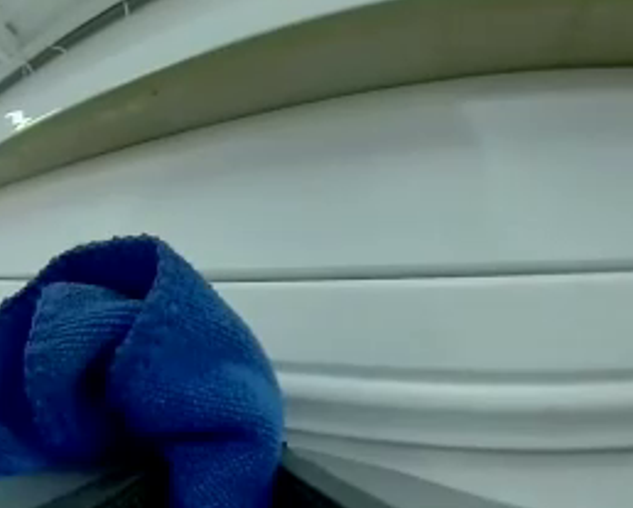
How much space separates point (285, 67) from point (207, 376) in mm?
145

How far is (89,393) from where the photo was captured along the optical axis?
0.235 ft

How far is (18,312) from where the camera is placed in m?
0.081

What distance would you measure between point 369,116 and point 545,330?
111 millimetres

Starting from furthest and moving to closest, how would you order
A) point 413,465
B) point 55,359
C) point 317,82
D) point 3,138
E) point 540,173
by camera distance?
point 3,138, point 317,82, point 540,173, point 413,465, point 55,359

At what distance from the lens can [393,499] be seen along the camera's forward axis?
0.235 ft

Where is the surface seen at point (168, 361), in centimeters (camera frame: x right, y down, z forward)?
(-3.4, 2.5, 7.9)

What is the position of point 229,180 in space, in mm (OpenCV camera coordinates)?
(-40, -35, 170)

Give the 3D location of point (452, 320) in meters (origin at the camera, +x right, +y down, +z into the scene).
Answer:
(0.042, 0.020, 0.113)

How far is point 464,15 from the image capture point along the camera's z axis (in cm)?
14.0

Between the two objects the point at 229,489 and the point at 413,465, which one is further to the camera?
the point at 413,465

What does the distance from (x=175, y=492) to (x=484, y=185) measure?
138 millimetres

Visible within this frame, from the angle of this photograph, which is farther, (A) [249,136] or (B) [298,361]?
(A) [249,136]

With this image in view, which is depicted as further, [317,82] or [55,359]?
[317,82]

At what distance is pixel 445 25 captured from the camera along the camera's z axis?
0.144 metres

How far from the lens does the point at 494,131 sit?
144 millimetres

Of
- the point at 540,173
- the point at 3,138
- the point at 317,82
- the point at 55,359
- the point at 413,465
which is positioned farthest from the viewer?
the point at 3,138

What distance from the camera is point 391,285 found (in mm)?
124

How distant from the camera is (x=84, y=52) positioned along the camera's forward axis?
1.879 m

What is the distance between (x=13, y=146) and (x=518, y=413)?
0.329 meters

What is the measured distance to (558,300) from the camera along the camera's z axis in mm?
108

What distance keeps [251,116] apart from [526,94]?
5.11 inches
